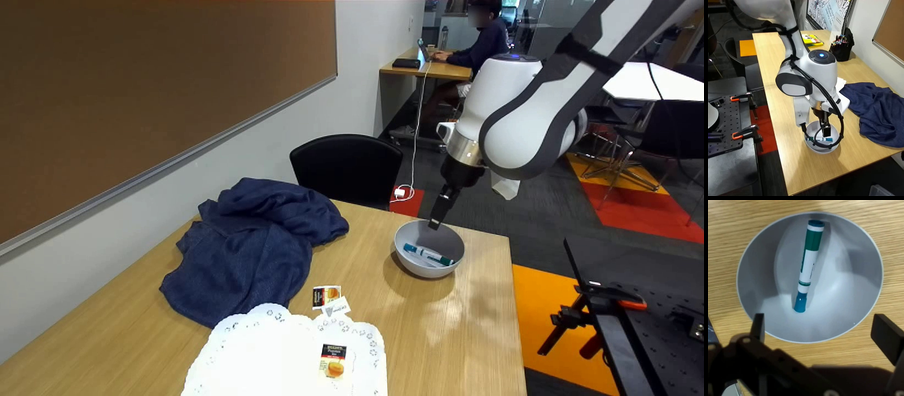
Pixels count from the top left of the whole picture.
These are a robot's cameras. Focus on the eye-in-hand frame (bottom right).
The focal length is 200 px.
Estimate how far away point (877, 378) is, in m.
0.088
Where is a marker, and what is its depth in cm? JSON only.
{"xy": [808, 264], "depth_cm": 25.6}
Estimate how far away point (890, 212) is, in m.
0.253
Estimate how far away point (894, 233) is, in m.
0.267
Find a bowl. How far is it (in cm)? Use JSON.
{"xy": [760, 273], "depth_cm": 27.8}
